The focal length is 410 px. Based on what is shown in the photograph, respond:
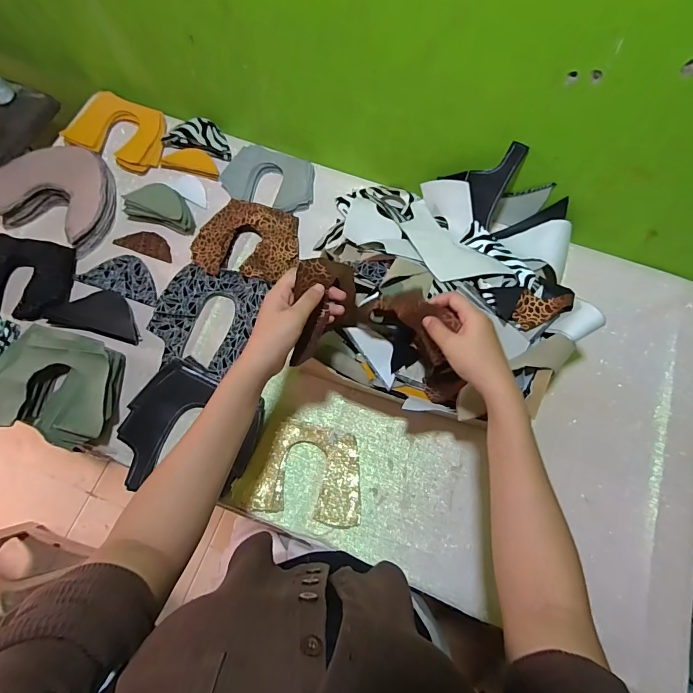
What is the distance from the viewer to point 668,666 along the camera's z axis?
48.7cm

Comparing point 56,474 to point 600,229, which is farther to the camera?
point 56,474

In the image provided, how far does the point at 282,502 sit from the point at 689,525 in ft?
1.820

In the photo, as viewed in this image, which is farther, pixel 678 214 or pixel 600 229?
pixel 600 229

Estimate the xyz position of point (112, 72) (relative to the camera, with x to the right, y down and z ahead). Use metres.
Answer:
(-0.433, -0.507, 0.750)

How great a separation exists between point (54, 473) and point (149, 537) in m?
1.181

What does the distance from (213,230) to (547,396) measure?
60.1 cm

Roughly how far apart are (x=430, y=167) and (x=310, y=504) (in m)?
0.559

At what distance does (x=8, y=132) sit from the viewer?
782mm

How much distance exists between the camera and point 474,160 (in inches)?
23.93

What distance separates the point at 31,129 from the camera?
792mm

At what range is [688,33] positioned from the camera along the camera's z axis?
412 millimetres

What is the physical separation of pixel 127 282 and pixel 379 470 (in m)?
0.502

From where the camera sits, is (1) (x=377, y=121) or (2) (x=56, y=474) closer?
(1) (x=377, y=121)

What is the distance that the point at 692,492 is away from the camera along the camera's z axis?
559mm

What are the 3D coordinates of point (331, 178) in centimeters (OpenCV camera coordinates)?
(-2.8, -31.7, 76.5)

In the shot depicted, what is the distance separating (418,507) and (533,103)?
0.555 metres

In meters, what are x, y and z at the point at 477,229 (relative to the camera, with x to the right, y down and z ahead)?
(0.200, -0.178, 0.619)

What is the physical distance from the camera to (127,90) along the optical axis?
77.3cm

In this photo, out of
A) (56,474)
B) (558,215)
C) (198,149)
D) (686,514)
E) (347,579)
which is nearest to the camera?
(347,579)

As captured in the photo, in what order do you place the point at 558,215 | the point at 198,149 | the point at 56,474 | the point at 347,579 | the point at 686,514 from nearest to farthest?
the point at 347,579 < the point at 686,514 < the point at 558,215 < the point at 198,149 < the point at 56,474

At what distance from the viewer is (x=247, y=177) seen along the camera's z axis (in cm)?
73.4

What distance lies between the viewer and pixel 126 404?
605 mm
